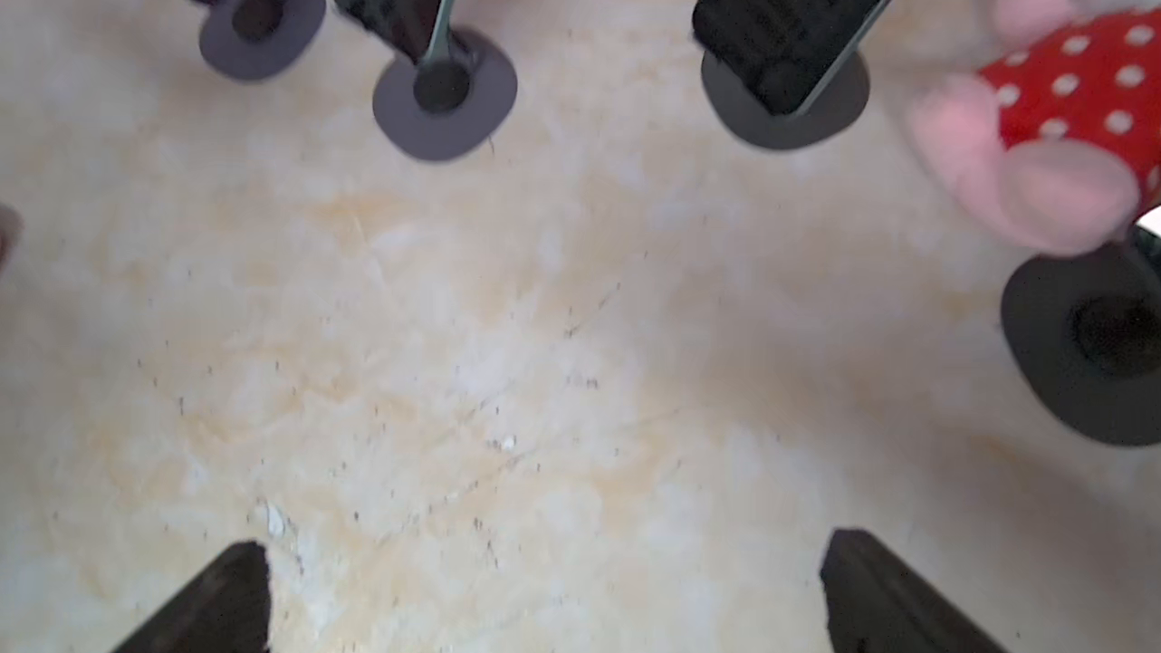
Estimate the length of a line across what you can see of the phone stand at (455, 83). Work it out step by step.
True size ≈ 8.1 cm
Edge pixels: (395, 144), (494, 45)
Size in the image = √((494 − 395)² + (144 − 45)²) = 140 px
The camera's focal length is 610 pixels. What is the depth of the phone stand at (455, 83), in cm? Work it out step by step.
Depth = focal length × true size / size in the image = 610 × 8.1 / 140 = 35.3 cm
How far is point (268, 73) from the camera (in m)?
0.385
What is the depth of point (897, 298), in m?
0.284
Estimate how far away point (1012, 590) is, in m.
0.242
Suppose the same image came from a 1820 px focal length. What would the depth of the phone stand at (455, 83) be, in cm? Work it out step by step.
Depth = focal length × true size / size in the image = 1820 × 8.1 / 140 = 105.3 cm
